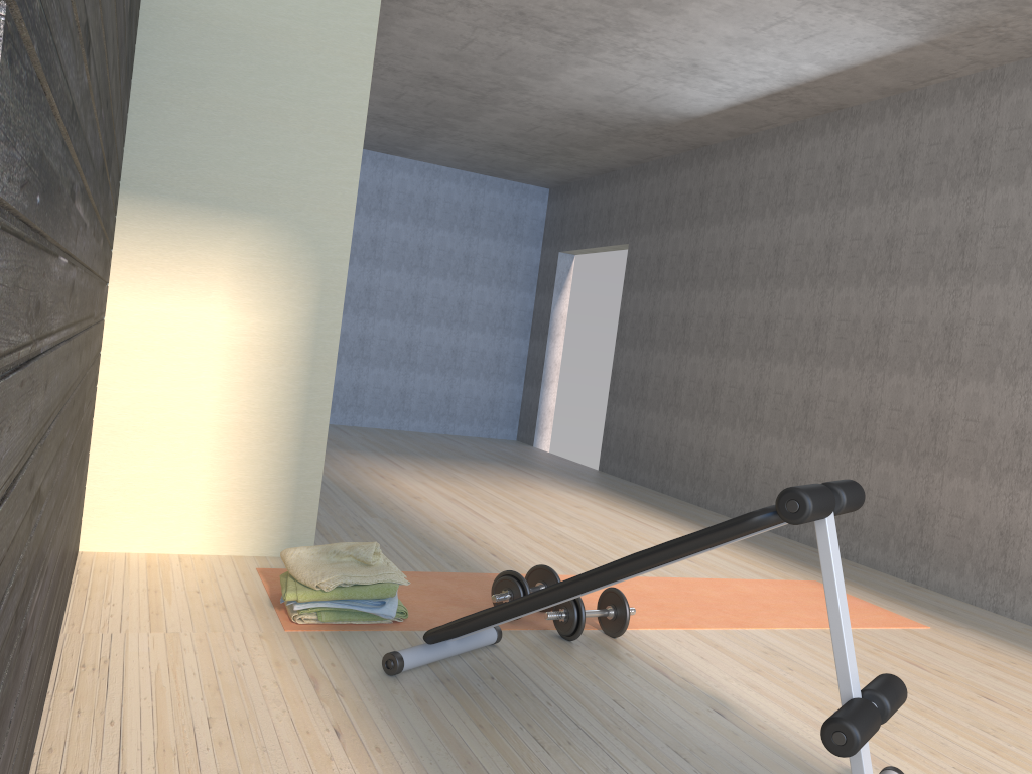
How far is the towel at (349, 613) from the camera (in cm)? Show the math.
Edges: (291, 618), (408, 611)
True size ≈ 40.4 cm
Apparent size = √((408 - 291)² + (618 - 611)²) = 117 px
Focal length ≈ 890 px
Depth = focal length × true size / apparent size = 890 × 40.4 / 117 = 307.3 cm
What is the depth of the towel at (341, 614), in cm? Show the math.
Edges: (290, 619), (408, 612)
True size ≈ 41.0 cm
Apparent size = √((408 - 290)² + (619 - 612)²) = 118 px
Depth = focal length × true size / apparent size = 890 × 41.0 / 118 = 309.2 cm
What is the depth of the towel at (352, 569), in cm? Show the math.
Edges: (281, 553), (408, 583)
True size ≈ 44.8 cm
Apparent size = √((408 - 281)² + (583 - 553)²) = 130 px
Depth = focal length × true size / apparent size = 890 × 44.8 / 130 = 306.7 cm
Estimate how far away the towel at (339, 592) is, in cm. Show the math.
Edges: (280, 584), (395, 595)
True size ≈ 39.4 cm
Apparent size = √((395 - 280)² + (595 - 584)²) = 116 px
Depth = focal length × true size / apparent size = 890 × 39.4 / 116 = 302.3 cm
